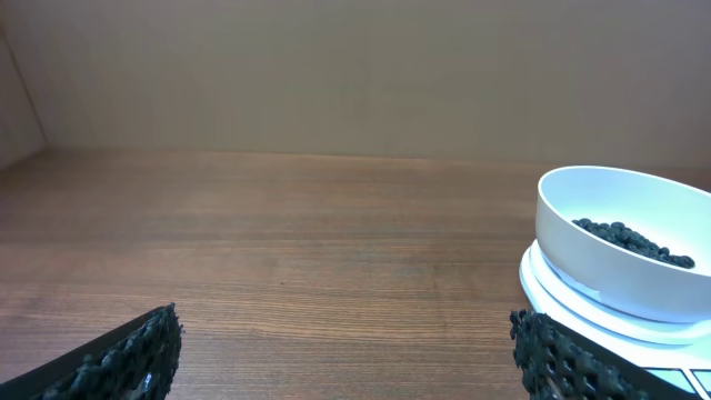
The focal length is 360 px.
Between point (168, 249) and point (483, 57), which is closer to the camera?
point (168, 249)

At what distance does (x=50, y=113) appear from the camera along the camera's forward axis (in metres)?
0.594

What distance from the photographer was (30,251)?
1.220ft

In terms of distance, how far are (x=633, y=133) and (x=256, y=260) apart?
0.635 meters

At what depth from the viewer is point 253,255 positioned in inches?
14.97

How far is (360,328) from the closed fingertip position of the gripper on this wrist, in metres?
0.221

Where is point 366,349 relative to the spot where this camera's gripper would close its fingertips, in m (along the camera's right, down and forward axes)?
(0.008, 0.084, 0.191)

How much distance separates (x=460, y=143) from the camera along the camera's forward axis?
0.611 m

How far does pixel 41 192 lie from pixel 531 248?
0.605m

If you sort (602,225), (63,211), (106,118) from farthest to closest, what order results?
(106,118), (63,211), (602,225)

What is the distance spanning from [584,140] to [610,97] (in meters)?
0.075

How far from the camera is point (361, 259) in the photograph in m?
0.381

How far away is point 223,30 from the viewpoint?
0.529 metres

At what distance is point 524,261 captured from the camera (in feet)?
1.150

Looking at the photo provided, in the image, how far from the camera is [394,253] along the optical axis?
0.391 metres

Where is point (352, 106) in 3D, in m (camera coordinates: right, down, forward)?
(-0.006, -0.153, 0.583)

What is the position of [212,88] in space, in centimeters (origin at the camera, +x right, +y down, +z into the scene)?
(-22.9, -17.9, 57.2)

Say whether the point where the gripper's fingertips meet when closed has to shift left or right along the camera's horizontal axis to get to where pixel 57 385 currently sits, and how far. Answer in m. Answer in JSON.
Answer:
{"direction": "left", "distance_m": 0.047}

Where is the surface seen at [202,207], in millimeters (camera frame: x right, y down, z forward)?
(-197, 8, 460)

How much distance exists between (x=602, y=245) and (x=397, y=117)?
0.398m

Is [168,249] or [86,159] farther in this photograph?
[86,159]

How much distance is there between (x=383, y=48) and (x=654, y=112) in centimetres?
45.3

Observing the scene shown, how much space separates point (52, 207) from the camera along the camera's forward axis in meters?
0.447

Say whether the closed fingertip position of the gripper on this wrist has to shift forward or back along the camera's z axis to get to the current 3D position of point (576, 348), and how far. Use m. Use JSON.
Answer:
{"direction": "back", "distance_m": 0.020}

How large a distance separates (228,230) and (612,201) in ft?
1.353

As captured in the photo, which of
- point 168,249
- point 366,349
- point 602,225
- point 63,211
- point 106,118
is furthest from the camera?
point 106,118

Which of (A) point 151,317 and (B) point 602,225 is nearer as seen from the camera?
(A) point 151,317
